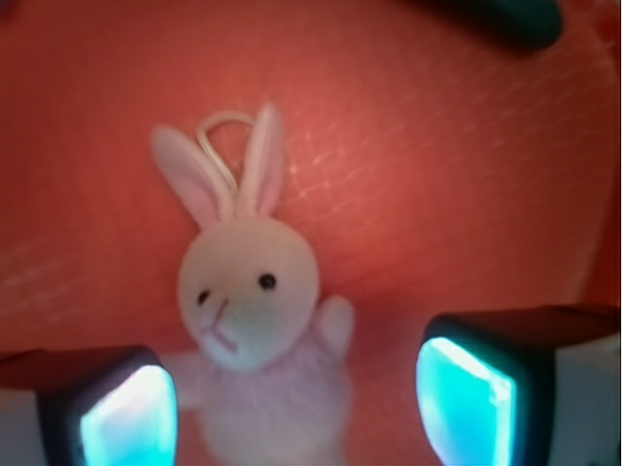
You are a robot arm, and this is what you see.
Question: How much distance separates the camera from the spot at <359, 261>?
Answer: Around 11.4 cm

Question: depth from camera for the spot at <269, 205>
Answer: Around 10.6 cm

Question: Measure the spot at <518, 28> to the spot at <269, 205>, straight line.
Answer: Around 11.2 cm

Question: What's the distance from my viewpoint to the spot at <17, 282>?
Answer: Around 10.6 cm

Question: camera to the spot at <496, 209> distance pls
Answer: Around 11.8 cm

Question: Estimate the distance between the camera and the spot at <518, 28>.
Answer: Around 10.7 cm

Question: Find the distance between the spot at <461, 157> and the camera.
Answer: Around 11.5 cm

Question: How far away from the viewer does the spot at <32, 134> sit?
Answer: Around 10.2 cm

